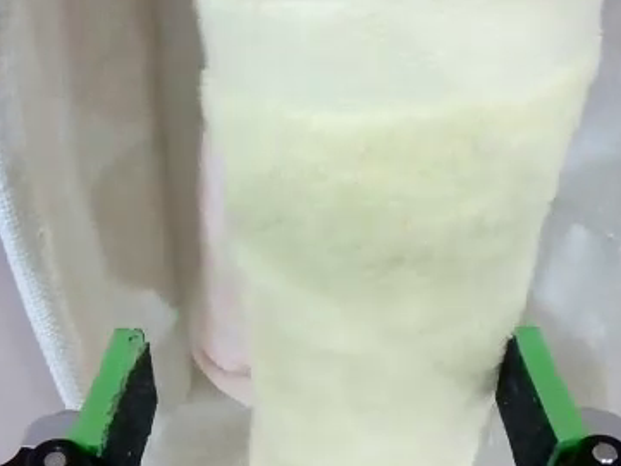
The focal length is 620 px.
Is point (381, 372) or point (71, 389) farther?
point (71, 389)

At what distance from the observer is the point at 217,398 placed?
1.036 feet

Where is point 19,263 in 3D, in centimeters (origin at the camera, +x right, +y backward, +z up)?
(-7.5, -14.8, -0.9)

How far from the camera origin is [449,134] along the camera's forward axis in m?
0.09

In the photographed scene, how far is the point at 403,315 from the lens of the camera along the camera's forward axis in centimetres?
12.8

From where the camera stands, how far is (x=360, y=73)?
8.8 cm

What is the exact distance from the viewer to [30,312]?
15.9 cm

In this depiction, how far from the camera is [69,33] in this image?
163 mm

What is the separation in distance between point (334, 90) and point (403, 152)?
1.5 centimetres

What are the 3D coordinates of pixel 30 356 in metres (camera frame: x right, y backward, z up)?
(-0.165, -0.336, -0.074)

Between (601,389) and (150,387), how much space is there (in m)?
0.24

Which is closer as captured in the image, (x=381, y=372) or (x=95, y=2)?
(x=381, y=372)

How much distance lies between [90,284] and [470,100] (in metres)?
0.14

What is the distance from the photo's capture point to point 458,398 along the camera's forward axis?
0.15 metres

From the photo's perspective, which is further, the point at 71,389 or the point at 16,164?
the point at 71,389

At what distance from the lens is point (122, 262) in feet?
0.71

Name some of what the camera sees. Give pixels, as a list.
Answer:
- pale yellow towel [386, 238]

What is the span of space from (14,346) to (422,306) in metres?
0.29
